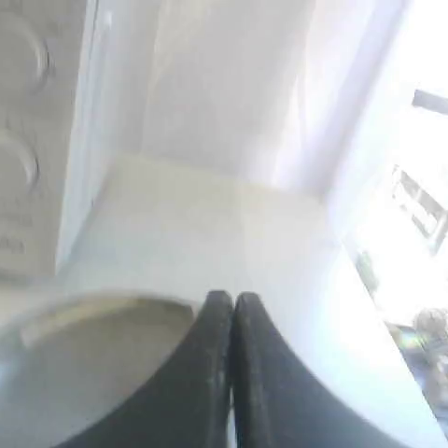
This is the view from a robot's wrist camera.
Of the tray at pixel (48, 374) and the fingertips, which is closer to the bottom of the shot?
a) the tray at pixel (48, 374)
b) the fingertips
a
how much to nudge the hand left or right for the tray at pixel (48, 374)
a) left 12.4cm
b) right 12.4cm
a
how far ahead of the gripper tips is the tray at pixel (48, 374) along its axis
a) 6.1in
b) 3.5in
a
